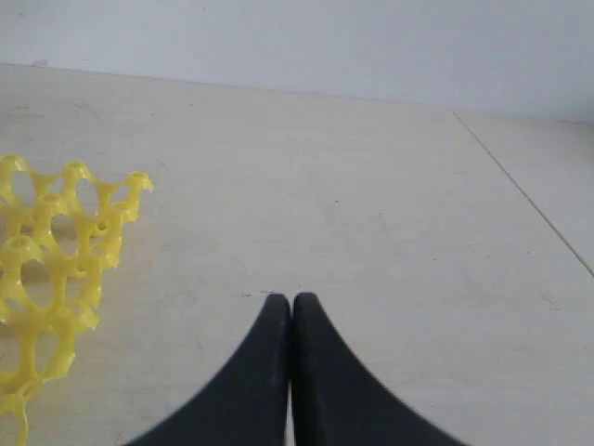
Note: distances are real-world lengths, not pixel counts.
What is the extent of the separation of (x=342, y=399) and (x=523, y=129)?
71.2cm

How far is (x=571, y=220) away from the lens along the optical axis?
1.640 feet

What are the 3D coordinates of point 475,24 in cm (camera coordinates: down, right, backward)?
(-24.7, 24.8, -63.6)

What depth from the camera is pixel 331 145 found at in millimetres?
555

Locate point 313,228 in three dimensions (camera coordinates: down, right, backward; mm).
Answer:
(22, 16, -421)

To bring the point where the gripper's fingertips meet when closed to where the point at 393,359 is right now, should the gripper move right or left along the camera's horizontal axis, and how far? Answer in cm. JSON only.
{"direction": "right", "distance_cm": 6.8}

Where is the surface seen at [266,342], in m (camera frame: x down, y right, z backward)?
(0.027, -0.006, -0.091)

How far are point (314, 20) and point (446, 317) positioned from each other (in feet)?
1.392

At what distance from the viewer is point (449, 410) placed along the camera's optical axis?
0.293 meters

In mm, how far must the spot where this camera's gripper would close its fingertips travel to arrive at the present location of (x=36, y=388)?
209

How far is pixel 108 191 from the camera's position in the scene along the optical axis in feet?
1.191

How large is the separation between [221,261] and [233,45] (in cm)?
36.0

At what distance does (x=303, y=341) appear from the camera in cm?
9.3

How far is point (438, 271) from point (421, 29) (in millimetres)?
380

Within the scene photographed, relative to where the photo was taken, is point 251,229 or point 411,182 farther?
point 411,182

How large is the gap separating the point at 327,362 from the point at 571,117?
814mm

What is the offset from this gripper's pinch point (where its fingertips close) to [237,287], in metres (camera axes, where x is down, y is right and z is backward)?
(0.032, -0.044, -0.230)

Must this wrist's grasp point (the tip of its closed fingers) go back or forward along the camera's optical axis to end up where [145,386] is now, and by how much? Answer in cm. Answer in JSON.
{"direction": "forward", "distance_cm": 15.6}

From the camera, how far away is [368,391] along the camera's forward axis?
0.075m

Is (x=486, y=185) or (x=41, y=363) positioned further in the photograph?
(x=486, y=185)

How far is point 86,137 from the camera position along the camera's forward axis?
48.5 cm

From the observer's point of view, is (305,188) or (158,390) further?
(305,188)

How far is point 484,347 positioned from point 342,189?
20.7 cm

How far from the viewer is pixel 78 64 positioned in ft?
2.010

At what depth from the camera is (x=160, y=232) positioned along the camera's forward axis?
1.265 ft

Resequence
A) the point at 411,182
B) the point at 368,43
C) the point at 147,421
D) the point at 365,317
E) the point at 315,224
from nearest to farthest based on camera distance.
the point at 147,421 → the point at 365,317 → the point at 315,224 → the point at 411,182 → the point at 368,43

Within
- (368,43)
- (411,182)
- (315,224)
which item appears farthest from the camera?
(368,43)
